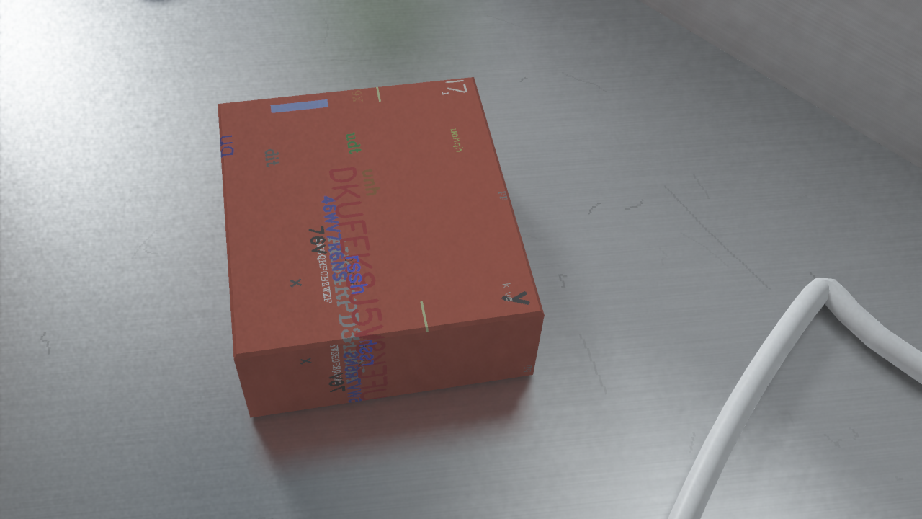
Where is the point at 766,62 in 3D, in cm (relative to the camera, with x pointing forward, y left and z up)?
(31.7, -10.0, 6.4)

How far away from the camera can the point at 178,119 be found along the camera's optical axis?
0.30m

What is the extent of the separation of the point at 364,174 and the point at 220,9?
0.388 feet

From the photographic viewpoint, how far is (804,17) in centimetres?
29.7

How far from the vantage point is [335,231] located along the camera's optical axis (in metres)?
0.24

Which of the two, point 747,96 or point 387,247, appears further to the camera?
point 747,96

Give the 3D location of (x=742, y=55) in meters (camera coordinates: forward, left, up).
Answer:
(0.323, -0.094, 0.068)

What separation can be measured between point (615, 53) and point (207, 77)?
0.13 metres

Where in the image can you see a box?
(371, 247)

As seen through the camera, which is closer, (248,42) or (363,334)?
(363,334)

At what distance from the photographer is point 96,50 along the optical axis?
31.5 cm

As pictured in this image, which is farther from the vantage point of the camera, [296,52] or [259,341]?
[296,52]

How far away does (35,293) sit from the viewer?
0.26 metres

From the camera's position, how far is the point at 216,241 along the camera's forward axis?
270 millimetres

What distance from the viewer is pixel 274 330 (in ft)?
0.72

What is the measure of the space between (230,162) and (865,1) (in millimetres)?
185

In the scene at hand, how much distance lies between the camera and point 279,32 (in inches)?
12.76

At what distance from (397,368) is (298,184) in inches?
2.12
